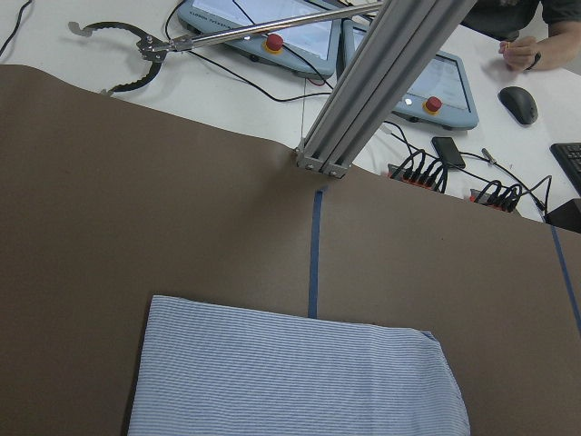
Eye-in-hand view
The camera depth at the point at (x=185, y=227) is 45 cm.
The photo places the point at (x=132, y=355) at a depth of 37 cm.
The point at (x=426, y=160) is at a depth of 76 cm.
Of the point at (x=401, y=24) and the point at (x=521, y=104), nearest the camera position is the point at (x=401, y=24).
Looking through the camera, the point at (x=79, y=327) is about 37 cm away.
The camera is separated from the point at (x=493, y=190) by 79 cm.
